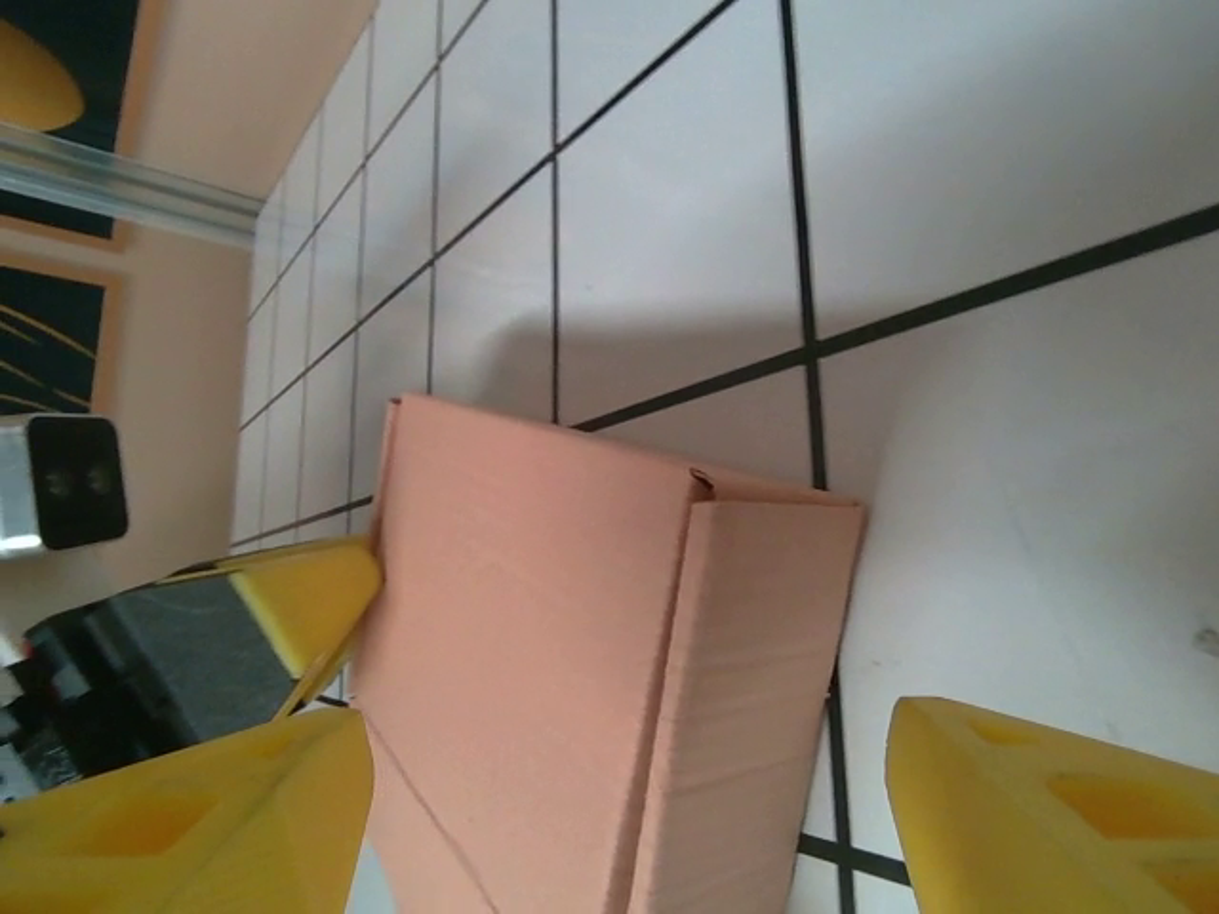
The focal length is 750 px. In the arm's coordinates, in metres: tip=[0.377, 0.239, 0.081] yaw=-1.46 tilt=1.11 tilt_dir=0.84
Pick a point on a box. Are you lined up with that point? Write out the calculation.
Box: at (599, 646)
Where the gripper would land if it went straight down: (933, 714)
Error right in the image ≈ -0.038 m
Error up in the image ≈ 0.013 m
Image right, in the arm's axes = (cos(yaw), sin(yaw)) = (cos(-1.46), sin(-1.46)) = (0.111, -0.994)
Image up, in the arm's axes = (-sin(yaw), cos(yaw)) = (0.994, 0.111)
Move = error right × image right + error up × image up = -0.038 × (0.111, -0.994) + 0.013 × (0.994, 0.111) = (0.009, 0.039) m
Target = tip + move = (0.377, 0.239) + (0.009, 0.039) = (0.386, 0.278) m
Distance to move = √(0.009² + 0.039²) = 0.040 m
Lined up (within 0.02 m)? 0.040 ≥ 0.02, so no
